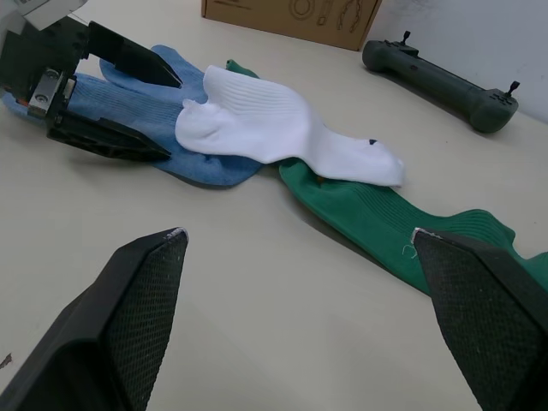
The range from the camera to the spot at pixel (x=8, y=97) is 24.7 cm.
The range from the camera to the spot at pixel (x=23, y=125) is 24.0 cm.
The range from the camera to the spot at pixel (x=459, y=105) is 42.2 cm.
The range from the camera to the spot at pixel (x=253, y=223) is 22.1 cm.
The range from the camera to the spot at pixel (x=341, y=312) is 18.7 cm.
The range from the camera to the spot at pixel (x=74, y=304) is 6.2 cm.
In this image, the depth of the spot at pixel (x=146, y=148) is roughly 22.9 cm.
